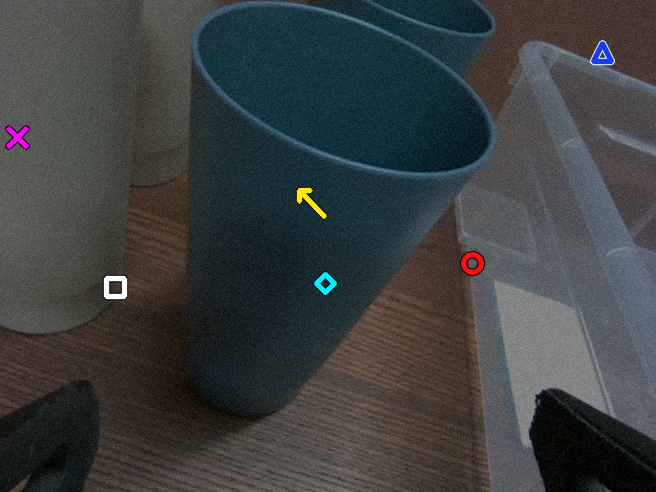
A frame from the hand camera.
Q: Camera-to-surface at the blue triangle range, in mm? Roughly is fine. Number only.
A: 528
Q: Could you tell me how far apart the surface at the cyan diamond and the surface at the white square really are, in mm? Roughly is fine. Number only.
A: 148
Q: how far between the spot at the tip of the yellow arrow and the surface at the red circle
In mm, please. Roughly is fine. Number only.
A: 257
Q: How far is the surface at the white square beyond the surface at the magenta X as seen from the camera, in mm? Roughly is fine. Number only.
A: 99
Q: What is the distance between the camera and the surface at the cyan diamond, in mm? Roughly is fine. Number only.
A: 135
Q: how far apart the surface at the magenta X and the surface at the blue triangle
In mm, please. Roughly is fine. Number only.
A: 608
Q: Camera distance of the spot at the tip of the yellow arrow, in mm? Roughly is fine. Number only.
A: 108
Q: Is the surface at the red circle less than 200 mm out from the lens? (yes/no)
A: No
